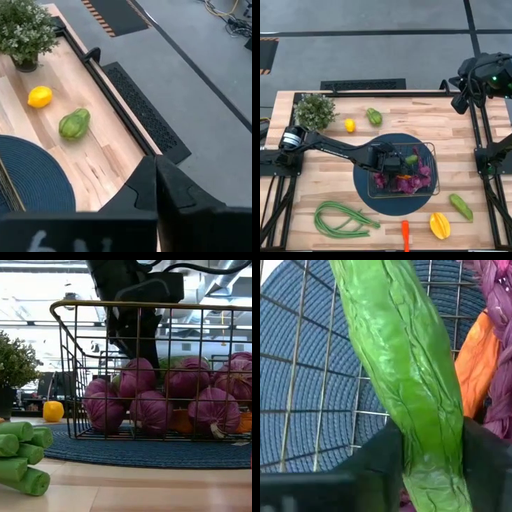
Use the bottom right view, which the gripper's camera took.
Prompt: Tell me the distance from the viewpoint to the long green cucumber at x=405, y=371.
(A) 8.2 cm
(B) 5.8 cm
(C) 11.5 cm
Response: A

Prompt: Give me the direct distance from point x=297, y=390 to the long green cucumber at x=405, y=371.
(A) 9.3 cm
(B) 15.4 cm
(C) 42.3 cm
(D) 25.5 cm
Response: B

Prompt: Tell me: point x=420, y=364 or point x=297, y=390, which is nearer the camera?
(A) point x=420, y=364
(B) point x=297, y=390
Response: A

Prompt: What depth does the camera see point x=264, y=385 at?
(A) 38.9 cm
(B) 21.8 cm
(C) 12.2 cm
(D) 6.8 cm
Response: B

